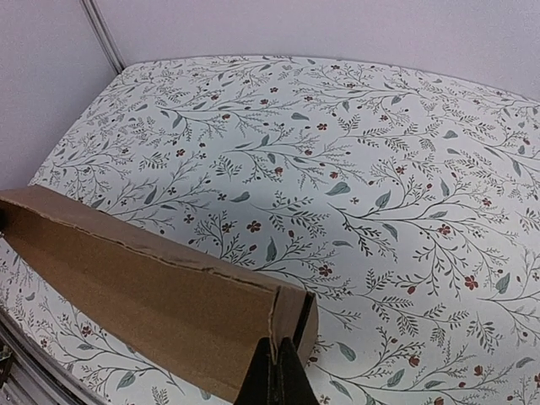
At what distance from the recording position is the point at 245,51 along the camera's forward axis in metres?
0.621

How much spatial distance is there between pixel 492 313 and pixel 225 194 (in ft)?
1.240

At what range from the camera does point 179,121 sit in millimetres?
511

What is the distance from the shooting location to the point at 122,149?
1.619ft

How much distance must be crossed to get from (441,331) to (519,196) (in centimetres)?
24.9

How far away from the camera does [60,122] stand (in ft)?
1.974

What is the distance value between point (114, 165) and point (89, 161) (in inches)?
3.14

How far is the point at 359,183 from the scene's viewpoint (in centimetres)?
37.4

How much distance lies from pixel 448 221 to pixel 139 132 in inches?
21.43

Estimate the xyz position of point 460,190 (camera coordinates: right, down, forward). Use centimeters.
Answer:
(26.5, -1.5, 34.4)

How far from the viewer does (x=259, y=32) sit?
56.7 cm

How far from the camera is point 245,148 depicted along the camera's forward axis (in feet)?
1.447

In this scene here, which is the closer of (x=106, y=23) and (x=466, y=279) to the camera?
(x=466, y=279)

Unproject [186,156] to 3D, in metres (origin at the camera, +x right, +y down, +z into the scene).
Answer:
(-0.138, -0.072, 0.451)

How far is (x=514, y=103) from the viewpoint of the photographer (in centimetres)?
43.0

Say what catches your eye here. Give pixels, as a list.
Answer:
- box (143, 295)

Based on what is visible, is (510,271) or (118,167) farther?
(118,167)
